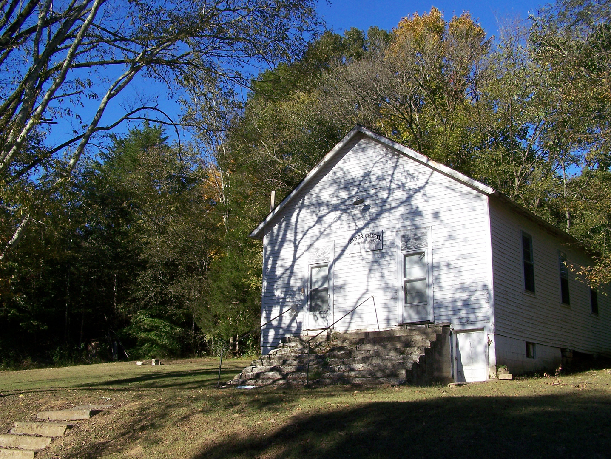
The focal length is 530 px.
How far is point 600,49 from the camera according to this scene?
49.4ft

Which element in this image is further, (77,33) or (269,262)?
(269,262)

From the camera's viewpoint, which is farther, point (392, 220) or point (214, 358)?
point (214, 358)

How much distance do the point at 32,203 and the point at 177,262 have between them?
735 inches

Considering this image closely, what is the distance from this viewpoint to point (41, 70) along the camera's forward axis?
41.4 feet

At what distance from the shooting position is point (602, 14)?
14281 mm

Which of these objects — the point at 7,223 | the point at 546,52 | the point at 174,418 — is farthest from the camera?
the point at 546,52

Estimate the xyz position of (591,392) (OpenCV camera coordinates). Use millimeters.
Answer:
(5095, 2908, 9477)

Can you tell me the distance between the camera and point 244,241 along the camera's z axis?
26781mm

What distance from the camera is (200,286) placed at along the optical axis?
94.1 ft

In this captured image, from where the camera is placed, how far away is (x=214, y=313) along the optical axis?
2644 cm

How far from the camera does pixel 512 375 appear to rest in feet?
43.6

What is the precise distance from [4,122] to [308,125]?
17140 millimetres

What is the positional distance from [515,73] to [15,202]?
19.3 metres

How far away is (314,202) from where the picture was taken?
1709 centimetres

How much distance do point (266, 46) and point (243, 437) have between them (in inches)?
409

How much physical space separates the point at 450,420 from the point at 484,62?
23.9m

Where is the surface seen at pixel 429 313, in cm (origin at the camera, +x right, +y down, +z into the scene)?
(327, 222, 1401)

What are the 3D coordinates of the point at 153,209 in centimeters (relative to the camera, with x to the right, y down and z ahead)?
(-450, -58, 1572)

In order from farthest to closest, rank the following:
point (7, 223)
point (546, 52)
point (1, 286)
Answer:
1. point (546, 52)
2. point (1, 286)
3. point (7, 223)

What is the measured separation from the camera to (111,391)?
12.0 meters

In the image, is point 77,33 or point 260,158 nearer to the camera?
point 77,33

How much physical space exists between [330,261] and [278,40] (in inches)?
259
